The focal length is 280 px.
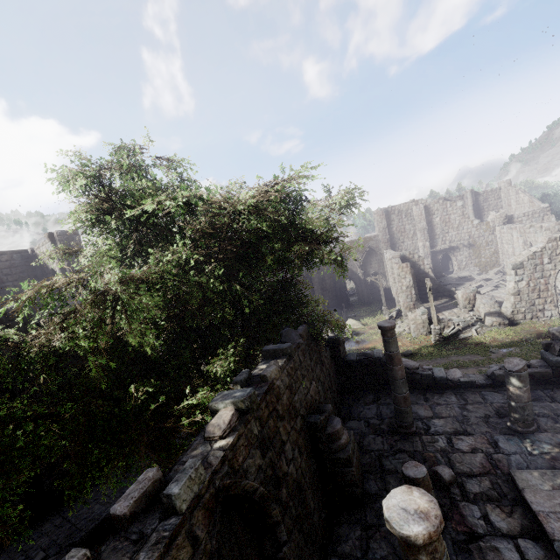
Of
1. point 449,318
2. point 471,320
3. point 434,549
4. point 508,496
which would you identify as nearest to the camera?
point 434,549

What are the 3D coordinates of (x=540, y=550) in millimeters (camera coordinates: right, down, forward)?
(5335, 5550, 5738)

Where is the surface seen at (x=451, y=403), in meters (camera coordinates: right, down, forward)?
(6.65, 4.79, 10.83)

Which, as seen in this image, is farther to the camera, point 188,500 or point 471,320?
point 471,320

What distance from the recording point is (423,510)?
121 inches

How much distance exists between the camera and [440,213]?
3844cm

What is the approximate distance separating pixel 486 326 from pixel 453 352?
4.56m

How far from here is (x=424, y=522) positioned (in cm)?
294

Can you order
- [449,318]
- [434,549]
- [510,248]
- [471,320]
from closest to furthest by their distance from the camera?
[434,549] → [471,320] → [449,318] → [510,248]

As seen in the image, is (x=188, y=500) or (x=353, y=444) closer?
(x=188, y=500)

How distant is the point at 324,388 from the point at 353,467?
2.48m

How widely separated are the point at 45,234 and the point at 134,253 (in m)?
13.5

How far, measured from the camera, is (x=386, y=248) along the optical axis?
40.8 m

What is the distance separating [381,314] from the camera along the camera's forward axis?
31.2 m

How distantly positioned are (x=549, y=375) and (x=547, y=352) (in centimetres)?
88

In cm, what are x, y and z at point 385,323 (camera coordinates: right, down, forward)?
(362, 149, 962)

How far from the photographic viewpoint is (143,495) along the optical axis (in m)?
3.35

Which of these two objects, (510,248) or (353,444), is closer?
(353,444)

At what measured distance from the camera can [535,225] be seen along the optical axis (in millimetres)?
27953

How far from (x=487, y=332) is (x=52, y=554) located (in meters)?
25.8

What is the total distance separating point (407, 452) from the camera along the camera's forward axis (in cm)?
905

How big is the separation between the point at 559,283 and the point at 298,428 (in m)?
32.6

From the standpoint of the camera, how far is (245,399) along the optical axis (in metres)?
4.91
